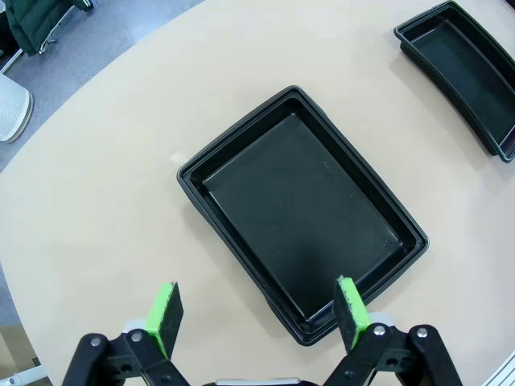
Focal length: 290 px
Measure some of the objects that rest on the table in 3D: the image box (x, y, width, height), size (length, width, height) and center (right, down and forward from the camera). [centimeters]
- black plastic tray: [178, 86, 250, 259]; [19.0, 13.8, 3.0]; [3.8, 1.6, 24.8] cm

